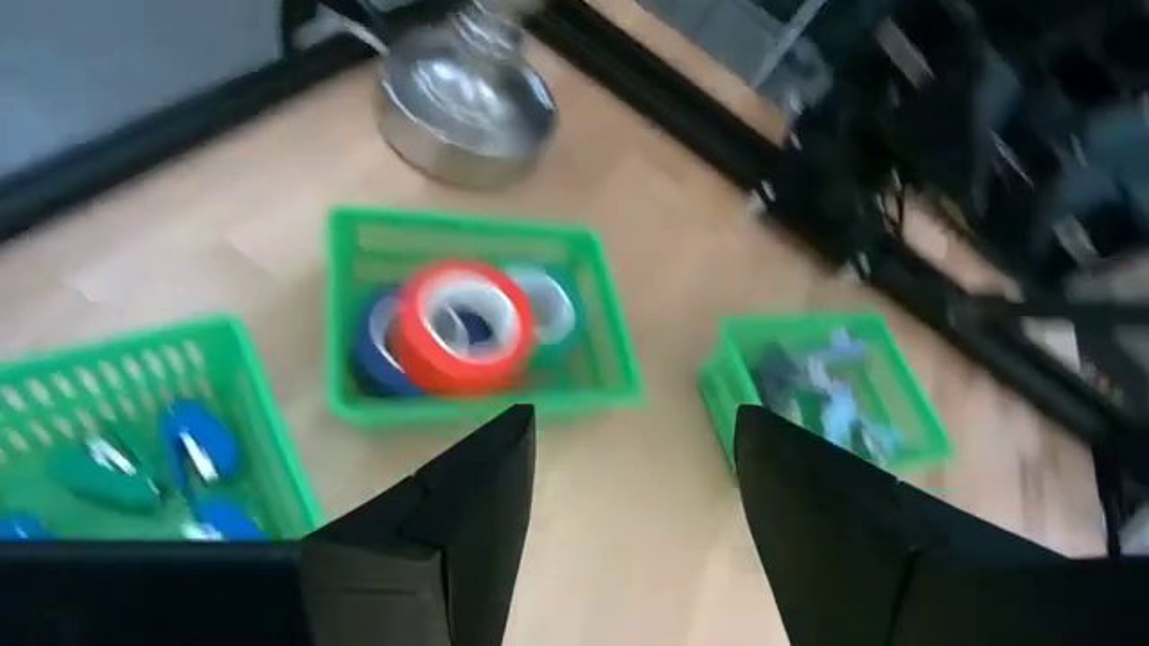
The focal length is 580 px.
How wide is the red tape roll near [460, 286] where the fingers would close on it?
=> I'd put it at 61 mm.
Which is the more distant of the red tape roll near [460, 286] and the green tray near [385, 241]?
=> That would be the green tray.
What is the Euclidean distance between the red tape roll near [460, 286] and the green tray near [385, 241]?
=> About 70 mm, straight-line.
